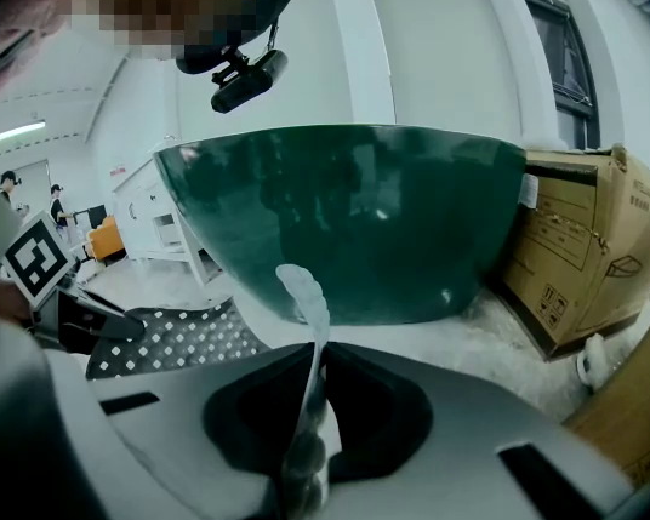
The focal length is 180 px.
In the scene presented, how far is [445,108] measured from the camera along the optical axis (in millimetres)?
736

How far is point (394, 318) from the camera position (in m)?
0.481

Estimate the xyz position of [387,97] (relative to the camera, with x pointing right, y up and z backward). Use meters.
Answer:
(0.320, 0.815, -0.709)

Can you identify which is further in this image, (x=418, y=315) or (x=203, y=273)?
(x=203, y=273)

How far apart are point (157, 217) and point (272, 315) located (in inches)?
36.94

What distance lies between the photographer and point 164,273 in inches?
42.18

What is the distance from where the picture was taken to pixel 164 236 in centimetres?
90.0

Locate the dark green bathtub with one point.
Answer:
(355, 217)

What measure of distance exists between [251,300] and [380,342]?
1.678 feet

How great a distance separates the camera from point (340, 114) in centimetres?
93.1

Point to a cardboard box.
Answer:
(581, 240)

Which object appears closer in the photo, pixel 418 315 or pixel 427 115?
pixel 418 315

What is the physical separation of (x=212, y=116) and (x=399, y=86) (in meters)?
1.437

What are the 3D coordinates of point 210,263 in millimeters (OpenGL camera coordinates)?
(-745, -29, -1079)

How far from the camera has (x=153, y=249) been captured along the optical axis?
0.994 metres

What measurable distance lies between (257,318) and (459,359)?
2.020 ft

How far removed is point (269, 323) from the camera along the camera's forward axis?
58.2 cm

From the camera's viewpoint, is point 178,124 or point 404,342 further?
point 178,124

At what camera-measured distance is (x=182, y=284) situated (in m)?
0.896
